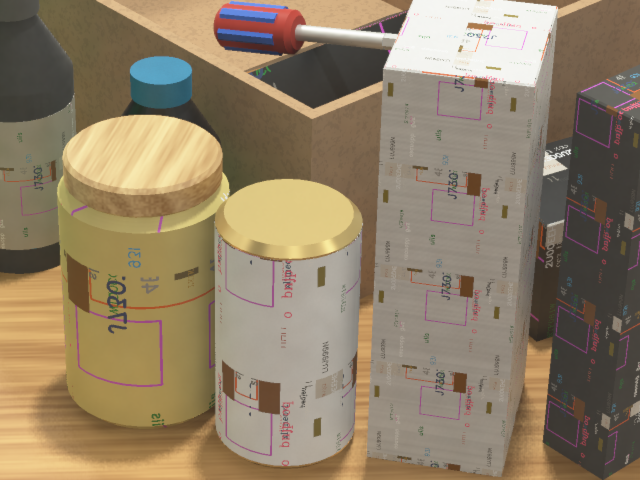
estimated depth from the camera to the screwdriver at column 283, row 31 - 1.20 meters
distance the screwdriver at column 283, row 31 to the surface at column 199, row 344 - 0.29 meters
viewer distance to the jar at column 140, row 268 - 0.94 meters
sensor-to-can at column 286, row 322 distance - 0.93 meters
